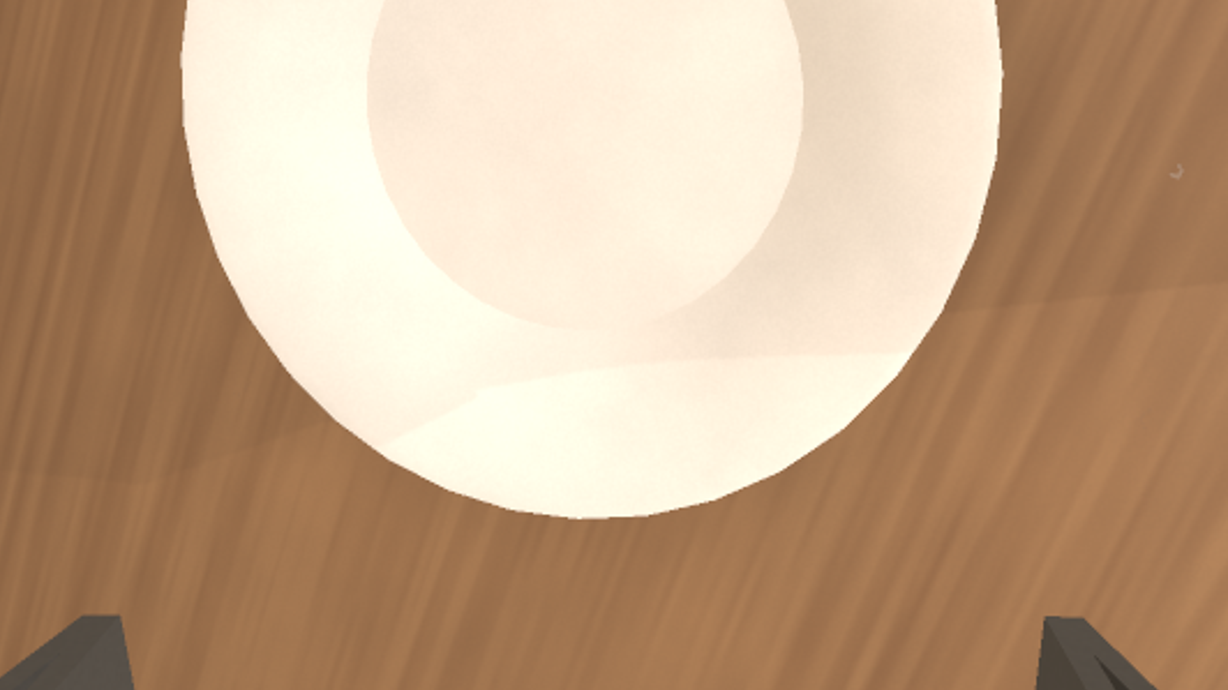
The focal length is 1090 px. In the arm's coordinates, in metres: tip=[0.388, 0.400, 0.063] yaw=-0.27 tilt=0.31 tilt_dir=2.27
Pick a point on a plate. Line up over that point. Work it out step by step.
Plate: at (592, 95)
Spot straight below the gripper: (763, 402)
Gap right in the image ≈ -0.040 m
Gap up in the image ≈ 0.062 m
Image right, in the arm's axes = (cos(yaw), sin(yaw)) = (cos(-0.27), sin(-0.27)) = (0.964, -0.267)
Image up, in the arm's axes = (-sin(yaw), cos(yaw)) = (0.267, 0.964)
Move = gap right · image right + gap up · image up = -0.040 · (0.964, -0.267) + 0.062 · (0.267, 0.964) = (-0.022, 0.070) m
Goal = tip + move = (0.388, 0.400) + (-0.022, 0.070) = (0.366, 0.470) m
Distance to move = √((-0.022)² + 0.070²) = 0.073 m
Already lined up (within 0.02 m)? 0.073 ≥ 0.02, so no
